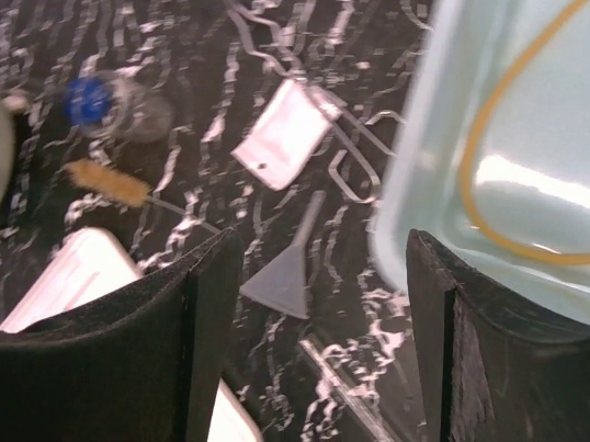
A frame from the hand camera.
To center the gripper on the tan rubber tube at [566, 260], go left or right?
Right
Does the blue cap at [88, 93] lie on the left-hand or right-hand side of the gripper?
Left
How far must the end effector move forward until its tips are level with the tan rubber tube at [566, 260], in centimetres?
Roughly 9.4cm
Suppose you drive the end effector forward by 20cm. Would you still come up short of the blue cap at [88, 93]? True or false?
True
